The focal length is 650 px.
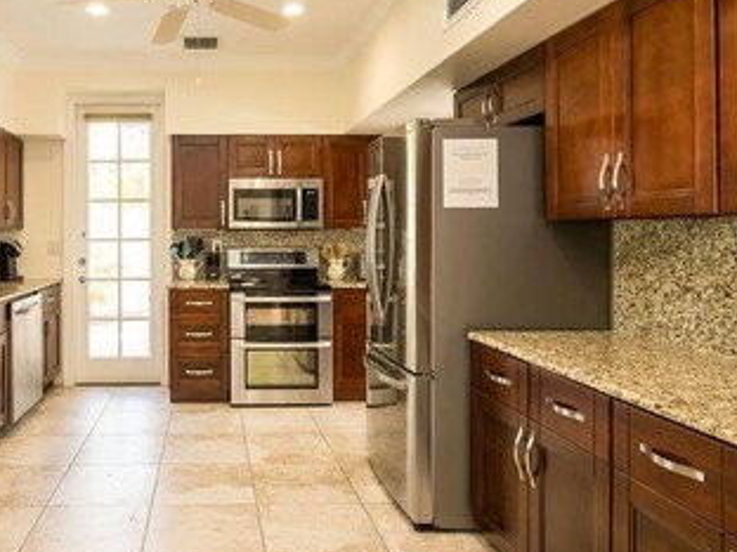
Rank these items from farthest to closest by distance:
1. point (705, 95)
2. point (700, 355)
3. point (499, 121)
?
point (499, 121), point (700, 355), point (705, 95)

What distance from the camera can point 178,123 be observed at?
493 cm

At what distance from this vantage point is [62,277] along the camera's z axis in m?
4.96

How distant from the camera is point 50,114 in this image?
15.3ft

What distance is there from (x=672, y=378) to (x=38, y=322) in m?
3.82

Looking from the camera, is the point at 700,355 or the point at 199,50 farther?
the point at 199,50

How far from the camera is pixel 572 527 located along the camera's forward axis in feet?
7.45

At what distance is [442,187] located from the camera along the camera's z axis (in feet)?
9.34

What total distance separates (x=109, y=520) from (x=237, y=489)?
0.68m

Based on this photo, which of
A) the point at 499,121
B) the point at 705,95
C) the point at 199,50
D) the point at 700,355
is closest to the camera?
the point at 705,95

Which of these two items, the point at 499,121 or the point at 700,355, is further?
the point at 499,121

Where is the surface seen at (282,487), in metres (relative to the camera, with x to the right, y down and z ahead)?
(-0.47, 1.07, 3.37)

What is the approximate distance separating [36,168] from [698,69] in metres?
4.64

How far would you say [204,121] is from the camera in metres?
4.99

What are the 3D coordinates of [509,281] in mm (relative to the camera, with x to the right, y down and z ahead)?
(549, 12, 2935)

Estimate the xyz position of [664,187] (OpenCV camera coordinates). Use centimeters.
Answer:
(87, -29, 224)

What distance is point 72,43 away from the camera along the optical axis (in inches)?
171

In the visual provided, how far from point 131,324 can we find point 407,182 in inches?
127

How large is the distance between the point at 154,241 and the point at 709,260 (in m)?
3.92

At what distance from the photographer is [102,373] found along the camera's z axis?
202 inches

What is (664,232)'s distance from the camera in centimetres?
276

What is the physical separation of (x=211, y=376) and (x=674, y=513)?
3563mm

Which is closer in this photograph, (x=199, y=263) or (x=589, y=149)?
(x=589, y=149)
